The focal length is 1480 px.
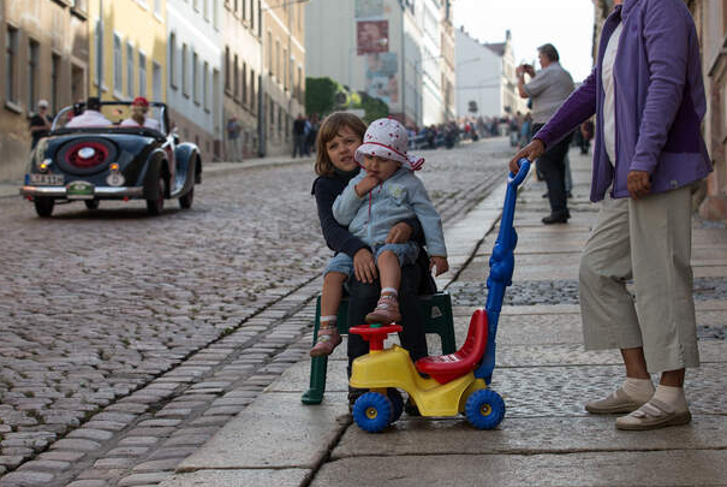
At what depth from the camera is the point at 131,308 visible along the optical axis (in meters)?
10.00

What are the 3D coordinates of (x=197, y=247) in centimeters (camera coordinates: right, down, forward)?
(-166, 4, 1488)

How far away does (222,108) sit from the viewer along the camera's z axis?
60.9m

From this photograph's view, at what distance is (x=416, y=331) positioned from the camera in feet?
18.8

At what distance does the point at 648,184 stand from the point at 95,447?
226 centimetres

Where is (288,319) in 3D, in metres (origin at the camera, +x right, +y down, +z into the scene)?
(-0.47, 0.48, 9.37)

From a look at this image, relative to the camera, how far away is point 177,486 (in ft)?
15.0

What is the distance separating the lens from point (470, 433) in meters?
5.34

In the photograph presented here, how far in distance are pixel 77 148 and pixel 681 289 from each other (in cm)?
1439

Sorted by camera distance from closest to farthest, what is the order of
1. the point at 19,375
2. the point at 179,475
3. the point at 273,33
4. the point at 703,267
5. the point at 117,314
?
the point at 179,475, the point at 19,375, the point at 117,314, the point at 703,267, the point at 273,33

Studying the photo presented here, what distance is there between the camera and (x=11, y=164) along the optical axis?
34.0 meters

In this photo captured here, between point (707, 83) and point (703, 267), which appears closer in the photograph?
point (703, 267)

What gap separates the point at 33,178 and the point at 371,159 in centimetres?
1371

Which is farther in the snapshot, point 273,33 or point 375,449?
point 273,33

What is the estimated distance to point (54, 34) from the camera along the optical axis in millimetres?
37435

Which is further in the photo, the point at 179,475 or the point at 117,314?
the point at 117,314

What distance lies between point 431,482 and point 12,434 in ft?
6.57

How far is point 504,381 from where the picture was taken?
645 cm

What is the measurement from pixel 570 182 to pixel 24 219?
7.40 metres

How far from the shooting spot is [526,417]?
559 cm

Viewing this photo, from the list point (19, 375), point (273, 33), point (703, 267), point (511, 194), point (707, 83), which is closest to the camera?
point (511, 194)

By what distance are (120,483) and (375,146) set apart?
1639 mm

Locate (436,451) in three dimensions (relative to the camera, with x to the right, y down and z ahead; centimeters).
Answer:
(25, 70, 504)
